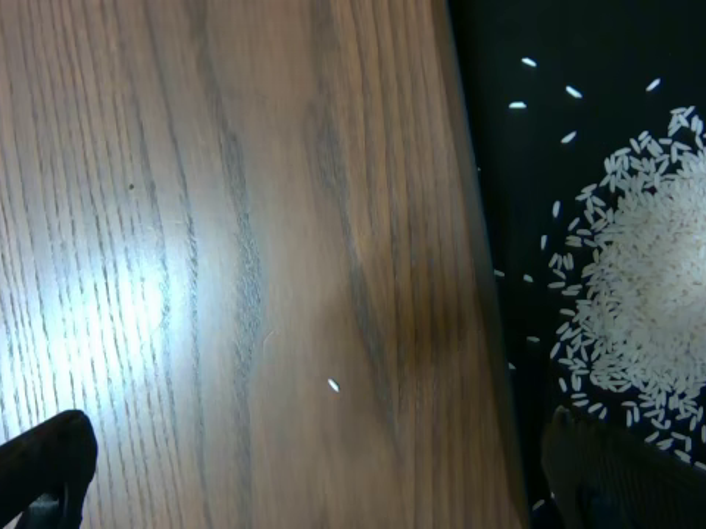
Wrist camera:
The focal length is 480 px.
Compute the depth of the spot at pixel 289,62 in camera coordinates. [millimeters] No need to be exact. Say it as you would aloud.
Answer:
one hundred ninety-six millimetres
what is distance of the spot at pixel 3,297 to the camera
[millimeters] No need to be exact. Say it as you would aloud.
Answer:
one hundred ninety-five millimetres
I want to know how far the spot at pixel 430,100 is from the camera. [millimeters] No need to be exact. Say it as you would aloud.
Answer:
one hundred ninety-nine millimetres
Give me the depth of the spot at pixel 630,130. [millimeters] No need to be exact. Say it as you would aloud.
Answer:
two hundred one millimetres
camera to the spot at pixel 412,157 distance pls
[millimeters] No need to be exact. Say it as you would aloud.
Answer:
two hundred millimetres
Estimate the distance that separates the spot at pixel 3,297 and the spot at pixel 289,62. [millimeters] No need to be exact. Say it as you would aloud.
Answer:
one hundred fifty-eight millimetres
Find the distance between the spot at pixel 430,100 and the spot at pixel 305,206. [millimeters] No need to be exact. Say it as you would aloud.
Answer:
sixty-eight millimetres
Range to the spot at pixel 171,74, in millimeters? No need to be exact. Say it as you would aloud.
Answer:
one hundred ninety-four millimetres
